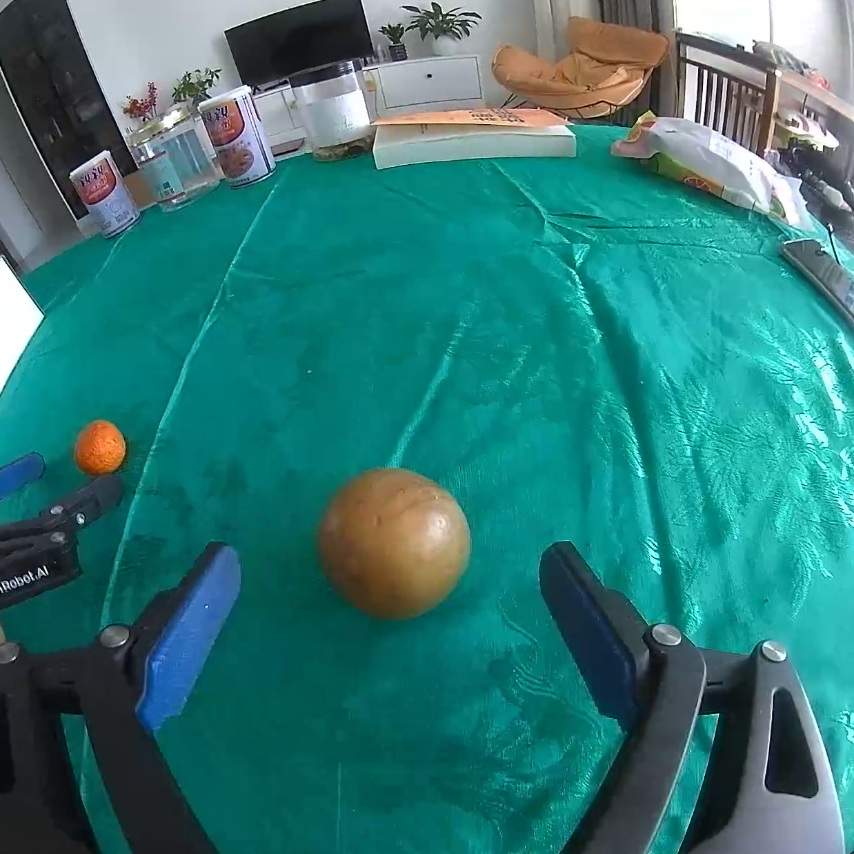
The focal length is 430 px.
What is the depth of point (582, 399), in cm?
17.2
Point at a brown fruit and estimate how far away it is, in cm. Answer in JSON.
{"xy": [394, 534], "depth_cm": 10.9}
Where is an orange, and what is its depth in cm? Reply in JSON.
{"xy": [98, 447], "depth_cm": 18.8}
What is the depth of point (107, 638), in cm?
6.6
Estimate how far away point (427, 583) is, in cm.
11.1
